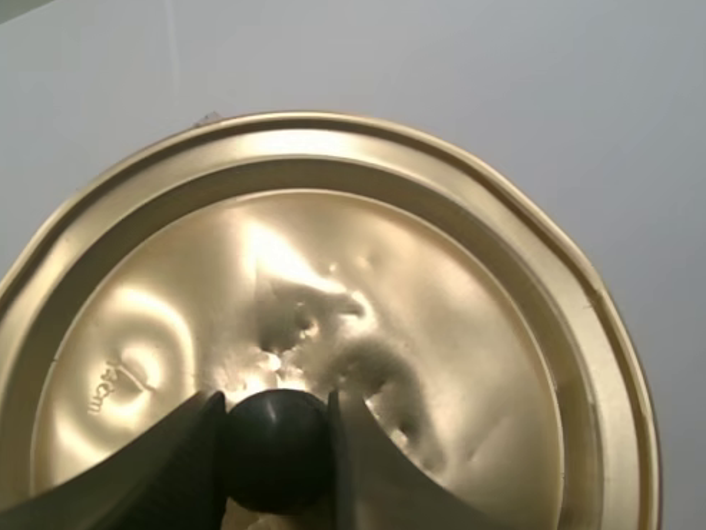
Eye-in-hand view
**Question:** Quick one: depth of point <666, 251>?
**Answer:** 36.8 cm

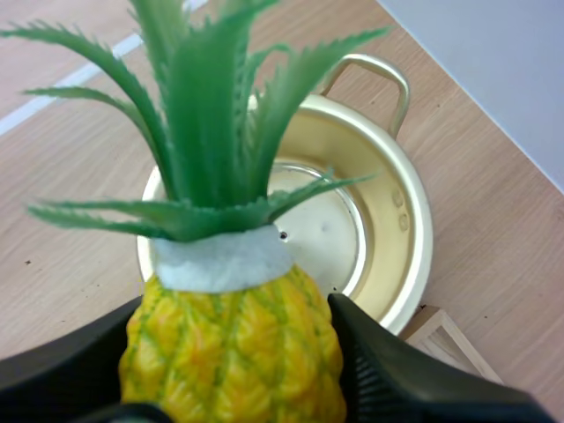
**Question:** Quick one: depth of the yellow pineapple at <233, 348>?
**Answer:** 7.1 cm

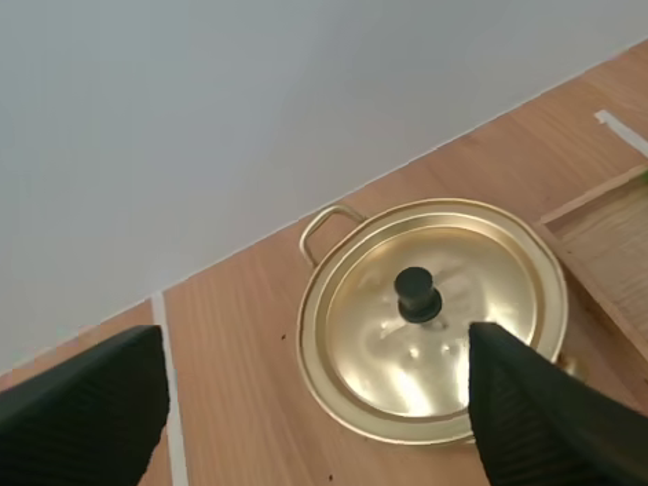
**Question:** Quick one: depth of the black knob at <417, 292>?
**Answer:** 30.7 cm

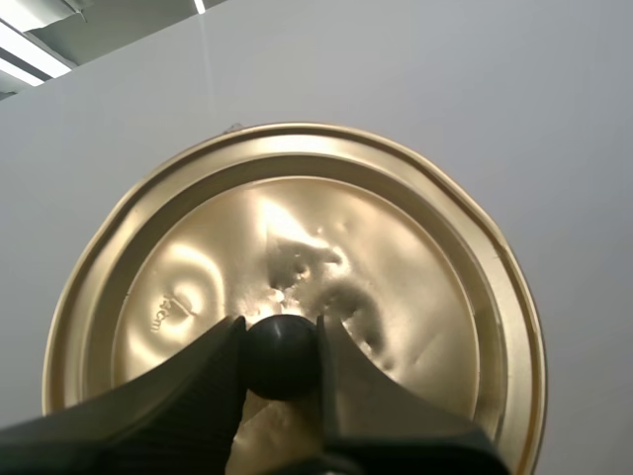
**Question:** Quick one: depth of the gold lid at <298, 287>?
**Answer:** 14.0 cm

